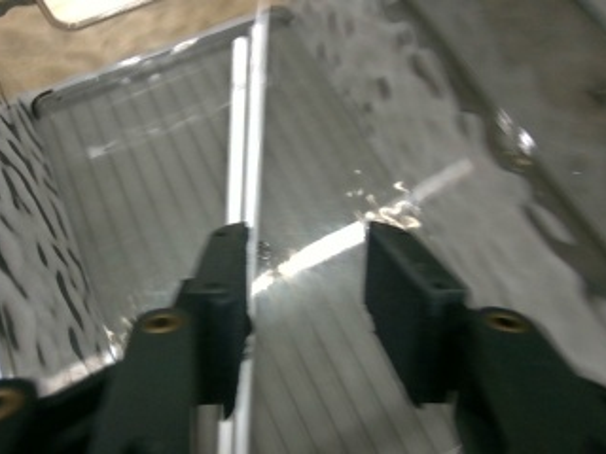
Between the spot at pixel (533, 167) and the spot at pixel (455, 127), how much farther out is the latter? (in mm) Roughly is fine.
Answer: approx. 22 mm
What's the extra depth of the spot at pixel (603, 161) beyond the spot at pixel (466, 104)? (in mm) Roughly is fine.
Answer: approx. 23 mm
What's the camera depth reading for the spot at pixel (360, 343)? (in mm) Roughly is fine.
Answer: approx. 172 mm
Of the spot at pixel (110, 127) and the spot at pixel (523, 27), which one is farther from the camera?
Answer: the spot at pixel (110, 127)
